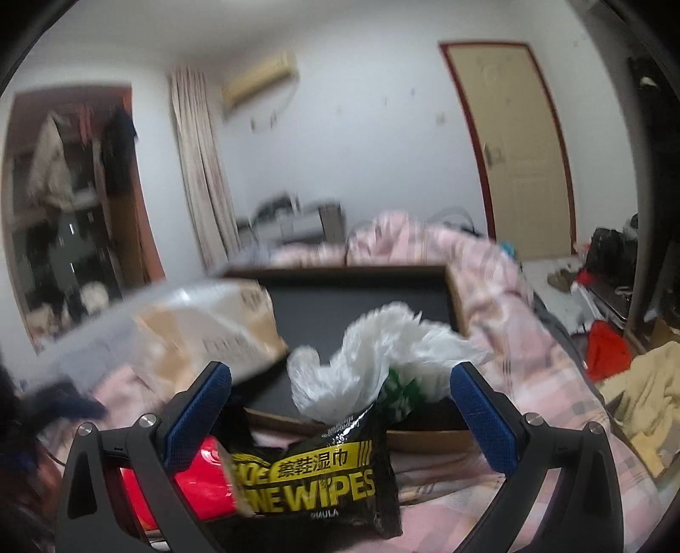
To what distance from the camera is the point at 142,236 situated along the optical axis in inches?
57.55

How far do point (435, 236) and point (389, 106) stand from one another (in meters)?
1.806

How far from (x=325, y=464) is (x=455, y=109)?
2.333 metres

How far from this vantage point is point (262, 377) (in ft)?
0.681

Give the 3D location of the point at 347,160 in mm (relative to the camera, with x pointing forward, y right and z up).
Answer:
(2019, 87, 1108)

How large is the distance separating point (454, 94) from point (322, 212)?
4.930 ft

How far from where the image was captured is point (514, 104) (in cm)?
134.4

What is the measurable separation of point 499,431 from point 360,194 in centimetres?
222.6

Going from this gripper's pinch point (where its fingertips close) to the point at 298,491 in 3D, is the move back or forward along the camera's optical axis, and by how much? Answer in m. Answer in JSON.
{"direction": "back", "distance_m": 0.031}

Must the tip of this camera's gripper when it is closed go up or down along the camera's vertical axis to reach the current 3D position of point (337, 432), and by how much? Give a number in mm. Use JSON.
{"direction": "down", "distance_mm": 36}

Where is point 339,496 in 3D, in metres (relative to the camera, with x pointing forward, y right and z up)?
(0.094, 0.001, -0.093)

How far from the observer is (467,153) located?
5.574 ft

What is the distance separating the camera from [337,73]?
169.9 centimetres

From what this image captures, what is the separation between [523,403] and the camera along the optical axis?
0.198 meters

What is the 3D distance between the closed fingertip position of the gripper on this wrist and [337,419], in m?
0.038

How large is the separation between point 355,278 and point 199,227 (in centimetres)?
186.0

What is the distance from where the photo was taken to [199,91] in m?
1.563

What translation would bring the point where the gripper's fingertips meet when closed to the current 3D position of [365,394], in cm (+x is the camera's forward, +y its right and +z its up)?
(1.0, 1.5, -2.0)

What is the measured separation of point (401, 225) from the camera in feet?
1.716

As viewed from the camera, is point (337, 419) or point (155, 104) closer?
point (337, 419)

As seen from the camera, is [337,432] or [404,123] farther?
[404,123]

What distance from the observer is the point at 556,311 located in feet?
3.595

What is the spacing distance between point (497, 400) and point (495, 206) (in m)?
2.223

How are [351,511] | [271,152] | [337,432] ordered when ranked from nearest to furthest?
[351,511]
[337,432]
[271,152]

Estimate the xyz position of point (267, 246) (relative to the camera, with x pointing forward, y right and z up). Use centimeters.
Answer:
(126.3, -34.5, 22.5)

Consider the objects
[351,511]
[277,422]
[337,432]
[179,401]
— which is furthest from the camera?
[277,422]
